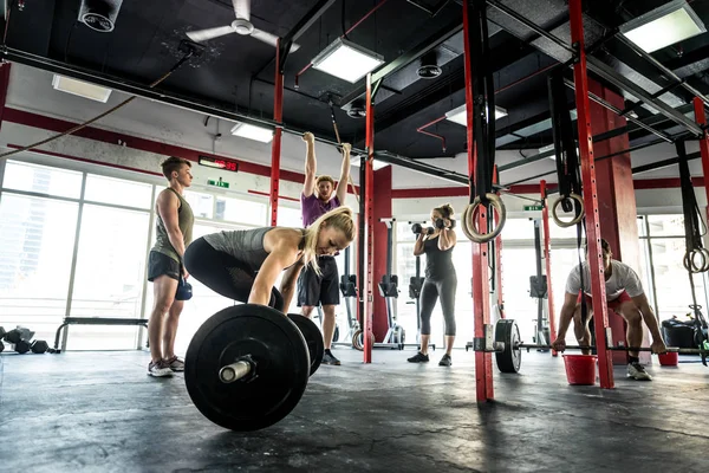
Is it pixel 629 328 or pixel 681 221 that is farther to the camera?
pixel 681 221

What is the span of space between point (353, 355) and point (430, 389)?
301cm

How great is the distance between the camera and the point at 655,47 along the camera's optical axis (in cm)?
454

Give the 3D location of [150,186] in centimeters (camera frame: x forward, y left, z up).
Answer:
(708, 316, 78)

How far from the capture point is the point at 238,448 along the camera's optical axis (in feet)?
3.67

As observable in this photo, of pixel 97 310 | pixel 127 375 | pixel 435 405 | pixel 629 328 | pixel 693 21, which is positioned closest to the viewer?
pixel 435 405

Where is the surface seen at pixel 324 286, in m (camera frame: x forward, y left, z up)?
(3.53, 0.23, -0.39)

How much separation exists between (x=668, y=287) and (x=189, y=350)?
904 cm

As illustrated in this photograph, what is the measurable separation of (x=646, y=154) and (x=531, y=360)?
5.29 metres

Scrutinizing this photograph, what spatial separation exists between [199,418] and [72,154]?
618cm

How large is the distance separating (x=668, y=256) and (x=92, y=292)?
9548mm

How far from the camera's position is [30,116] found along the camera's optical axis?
615 cm

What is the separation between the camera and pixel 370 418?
1526 millimetres

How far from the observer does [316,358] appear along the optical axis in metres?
2.08

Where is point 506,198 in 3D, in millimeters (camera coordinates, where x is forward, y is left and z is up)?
(8797, -2919, 738)

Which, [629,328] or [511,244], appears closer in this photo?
[629,328]

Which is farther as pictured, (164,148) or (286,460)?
(164,148)

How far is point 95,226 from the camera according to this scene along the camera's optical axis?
6652mm

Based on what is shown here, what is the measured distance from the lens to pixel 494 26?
14.6 ft

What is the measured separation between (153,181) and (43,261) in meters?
1.84

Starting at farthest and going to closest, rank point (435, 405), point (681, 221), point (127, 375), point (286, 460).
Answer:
1. point (681, 221)
2. point (127, 375)
3. point (435, 405)
4. point (286, 460)

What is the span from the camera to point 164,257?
99.5 inches

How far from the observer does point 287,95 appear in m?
6.61
